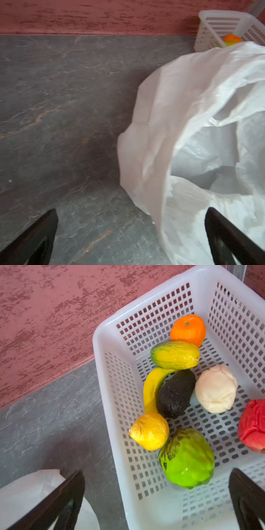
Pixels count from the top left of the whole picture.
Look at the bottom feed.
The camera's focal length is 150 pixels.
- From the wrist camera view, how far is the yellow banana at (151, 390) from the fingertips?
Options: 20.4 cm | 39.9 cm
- 20.4 cm
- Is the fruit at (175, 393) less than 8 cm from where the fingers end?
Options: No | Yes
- No
